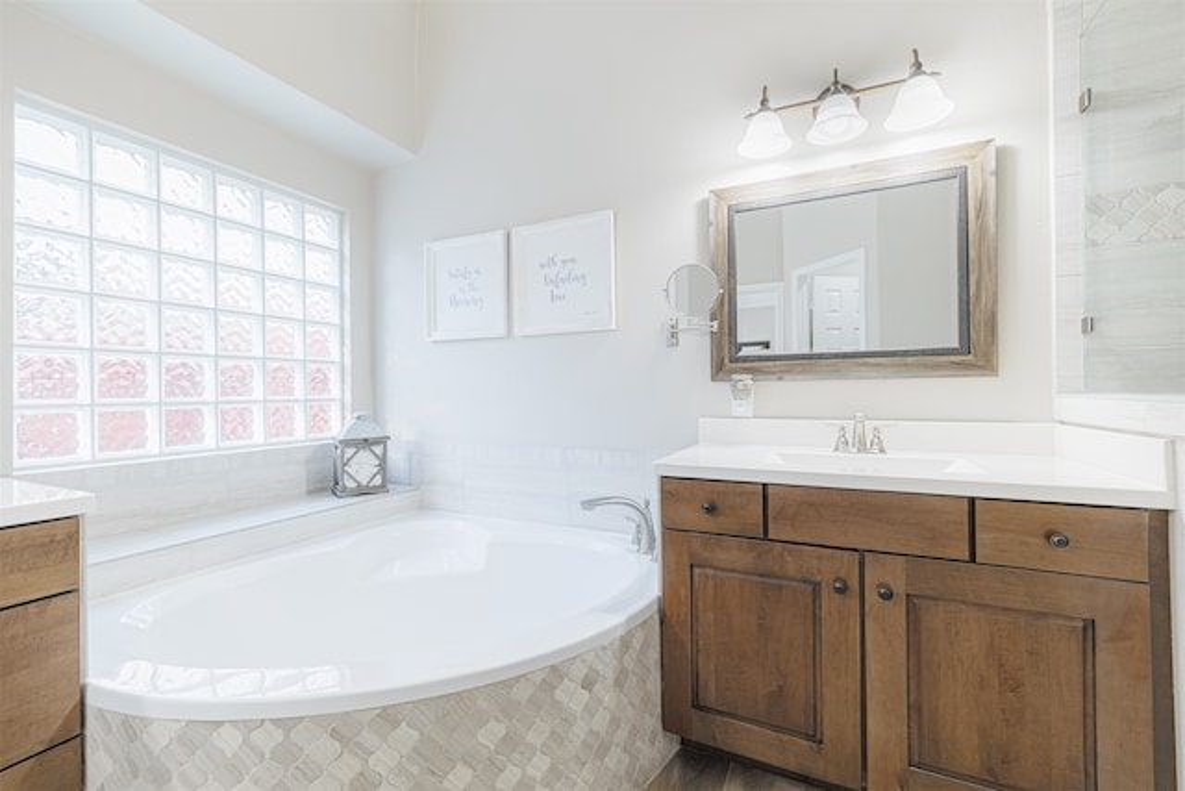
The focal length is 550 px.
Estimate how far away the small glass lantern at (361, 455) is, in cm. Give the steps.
Edges: (361, 412), (359, 495)
Actual span ≈ 38.7 cm
Apparent span = √((361 − 359)² + (495 − 412)²) = 83 px
Depth = focal length × actual span ÷ apparent span = 550 × 38.7 ÷ 83 = 256.4 cm
